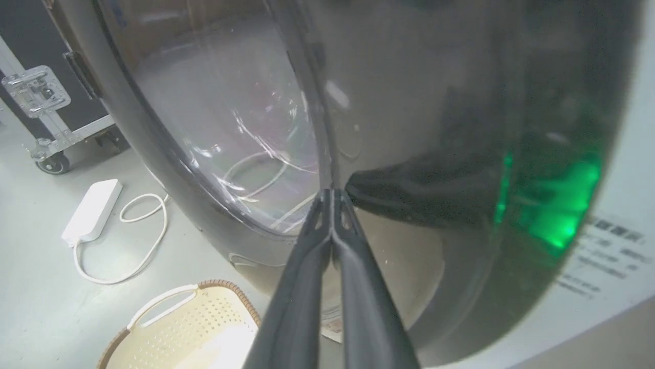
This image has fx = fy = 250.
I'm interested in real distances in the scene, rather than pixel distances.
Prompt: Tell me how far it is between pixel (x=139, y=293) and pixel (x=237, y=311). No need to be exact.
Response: 11 in

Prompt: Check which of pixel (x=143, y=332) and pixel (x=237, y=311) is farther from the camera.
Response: Pixel (x=237, y=311)

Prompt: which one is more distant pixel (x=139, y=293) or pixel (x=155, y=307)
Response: Pixel (x=139, y=293)

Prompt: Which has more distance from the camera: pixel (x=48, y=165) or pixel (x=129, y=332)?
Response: Pixel (x=48, y=165)

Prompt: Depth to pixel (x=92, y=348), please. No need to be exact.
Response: 20 in

